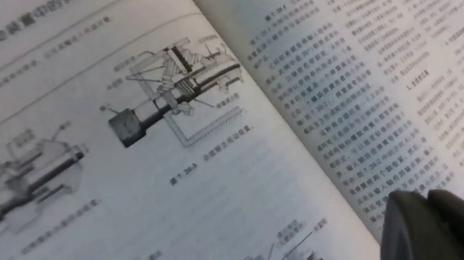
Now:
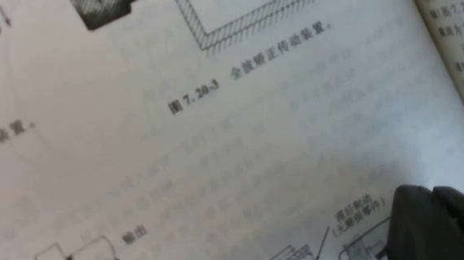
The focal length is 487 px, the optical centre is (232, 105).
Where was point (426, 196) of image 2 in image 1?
on the gripper
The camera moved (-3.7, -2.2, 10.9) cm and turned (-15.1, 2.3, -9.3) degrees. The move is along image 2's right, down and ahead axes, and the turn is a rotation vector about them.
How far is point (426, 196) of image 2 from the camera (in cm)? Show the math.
In image 1: it moves with the camera, so can't triangulate
Depth ≈ 10.6 cm
